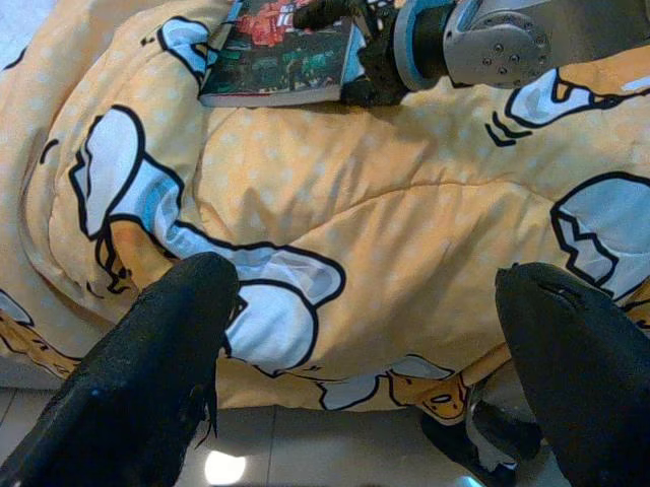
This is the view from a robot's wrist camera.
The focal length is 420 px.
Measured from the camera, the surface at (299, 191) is 14.1 in away.
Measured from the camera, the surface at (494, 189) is 14.1 in away.
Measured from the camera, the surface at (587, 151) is 14.3 in away.
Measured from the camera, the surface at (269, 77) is 16.1 in away.
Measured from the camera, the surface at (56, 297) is 15.7 in away.
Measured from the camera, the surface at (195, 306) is 3.0 in away.
